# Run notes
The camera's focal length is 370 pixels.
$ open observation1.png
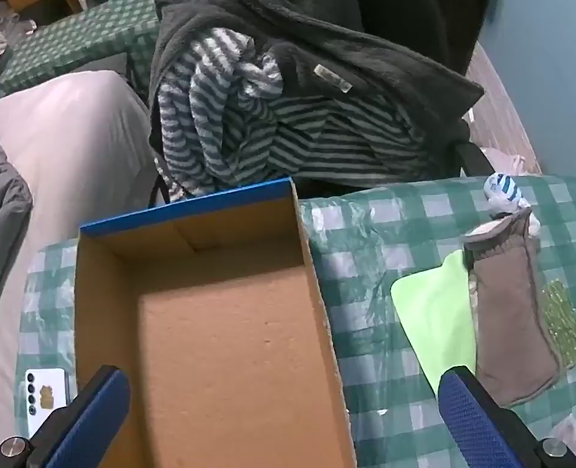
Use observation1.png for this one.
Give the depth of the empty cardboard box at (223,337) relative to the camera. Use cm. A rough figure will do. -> 39 cm.
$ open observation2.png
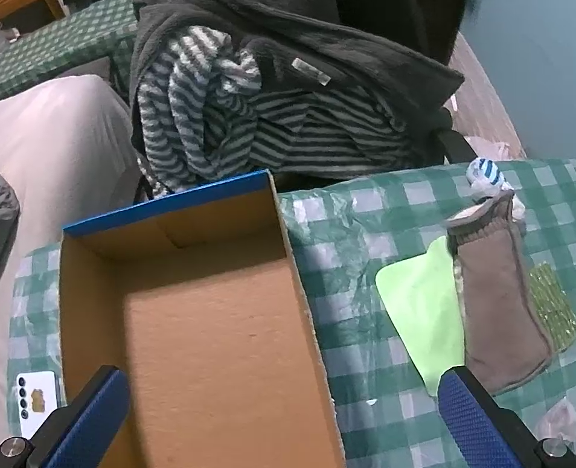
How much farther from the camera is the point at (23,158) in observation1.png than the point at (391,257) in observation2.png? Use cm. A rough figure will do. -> 48 cm.
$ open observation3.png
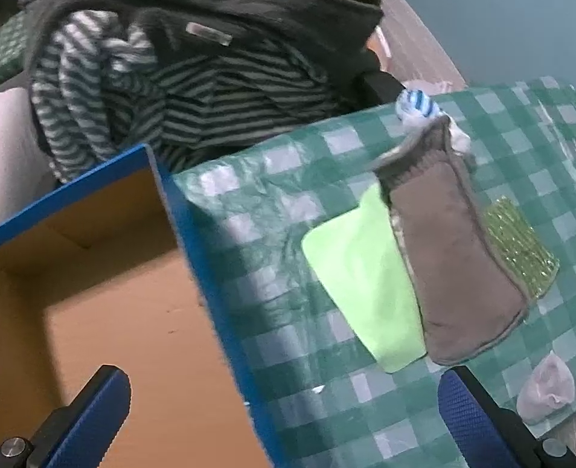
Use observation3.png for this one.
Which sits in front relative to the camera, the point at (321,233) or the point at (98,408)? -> The point at (98,408).
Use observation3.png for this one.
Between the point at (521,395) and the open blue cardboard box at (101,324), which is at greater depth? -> The open blue cardboard box at (101,324).
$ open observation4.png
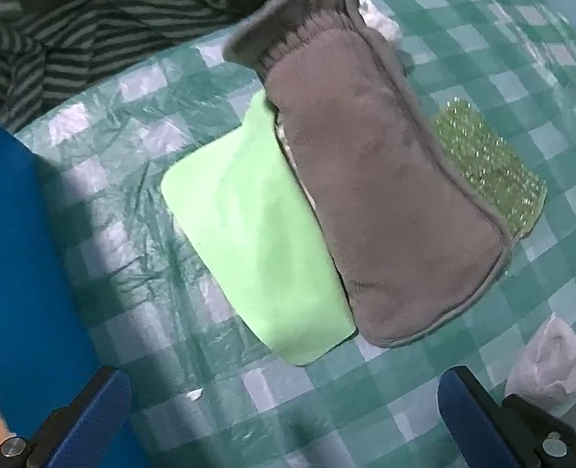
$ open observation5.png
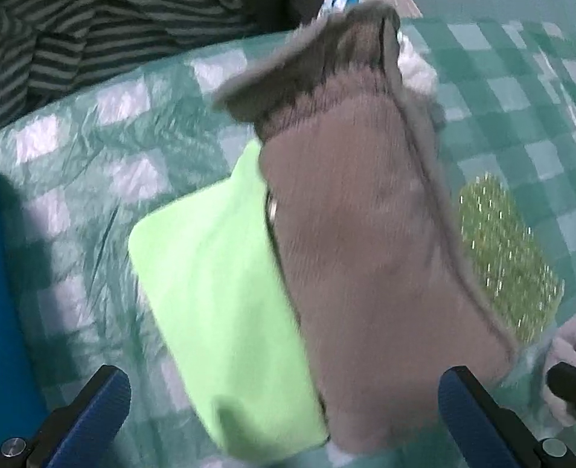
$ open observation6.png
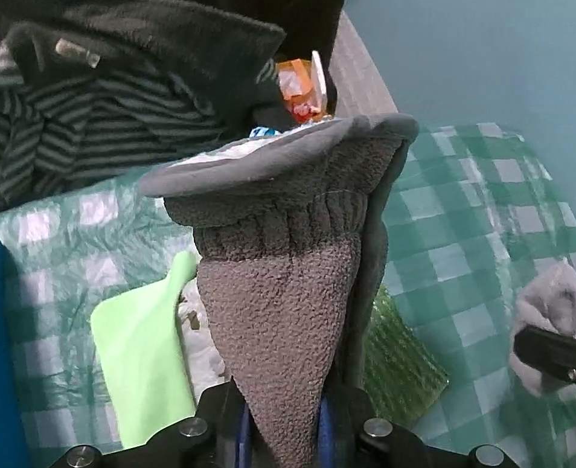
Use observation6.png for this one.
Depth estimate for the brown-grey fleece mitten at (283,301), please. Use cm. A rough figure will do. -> 9 cm.
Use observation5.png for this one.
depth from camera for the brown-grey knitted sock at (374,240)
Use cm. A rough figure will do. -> 12 cm.
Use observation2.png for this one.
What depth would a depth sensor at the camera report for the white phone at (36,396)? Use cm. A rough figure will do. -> 36 cm.
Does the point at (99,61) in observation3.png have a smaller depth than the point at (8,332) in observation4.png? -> No.
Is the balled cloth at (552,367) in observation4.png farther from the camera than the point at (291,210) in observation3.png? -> No.
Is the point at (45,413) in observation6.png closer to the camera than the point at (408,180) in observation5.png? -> No.
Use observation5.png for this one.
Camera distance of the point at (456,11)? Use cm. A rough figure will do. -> 53 cm.
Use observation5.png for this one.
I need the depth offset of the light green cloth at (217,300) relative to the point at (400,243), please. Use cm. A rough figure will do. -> 4 cm.
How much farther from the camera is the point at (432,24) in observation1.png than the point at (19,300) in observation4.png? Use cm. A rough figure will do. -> 31 cm.
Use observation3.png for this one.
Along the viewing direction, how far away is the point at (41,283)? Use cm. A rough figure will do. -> 35 cm.
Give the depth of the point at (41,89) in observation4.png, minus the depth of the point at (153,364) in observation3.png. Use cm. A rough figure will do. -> 6 cm.
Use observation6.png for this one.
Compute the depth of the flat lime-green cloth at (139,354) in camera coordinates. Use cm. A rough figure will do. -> 22 cm.
